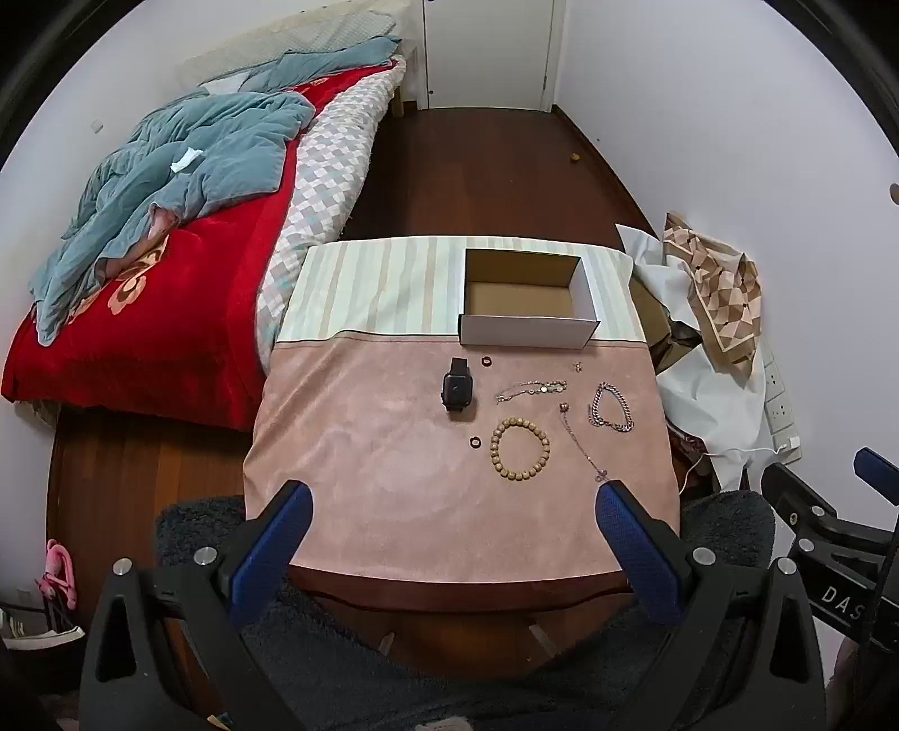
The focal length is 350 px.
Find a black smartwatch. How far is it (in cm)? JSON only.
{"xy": [457, 392], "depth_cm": 39.7}
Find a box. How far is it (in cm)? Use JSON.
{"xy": [522, 298], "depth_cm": 50.9}
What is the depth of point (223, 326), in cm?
45.4
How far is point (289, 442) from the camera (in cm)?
41.3
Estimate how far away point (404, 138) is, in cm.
160.5
